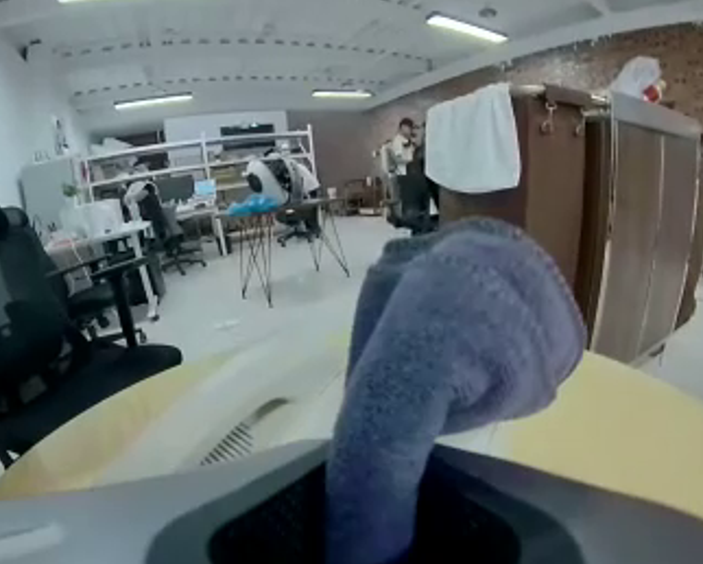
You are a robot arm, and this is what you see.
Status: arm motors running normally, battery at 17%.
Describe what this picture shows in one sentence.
A gripper holds a bluish-grey cloth above a pale yellow surface in a workshop-like office with desks, chairs, shelves and a person in the background.
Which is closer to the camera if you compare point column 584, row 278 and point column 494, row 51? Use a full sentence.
Of point column 494, row 51 and point column 584, row 278, the one nearer the lens is point column 584, row 278.
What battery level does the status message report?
17%
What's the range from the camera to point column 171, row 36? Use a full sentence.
The distance from the camera to point column 171, row 36 is 3.120 meters.
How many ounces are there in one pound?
There are 16 ounces in one pound.
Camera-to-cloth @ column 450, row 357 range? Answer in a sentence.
The distance between the camera and the cloth @ column 450, row 357 comes out to 0.075 meters.
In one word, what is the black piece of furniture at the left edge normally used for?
Sitting
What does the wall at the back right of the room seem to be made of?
It seems to be made of brick.
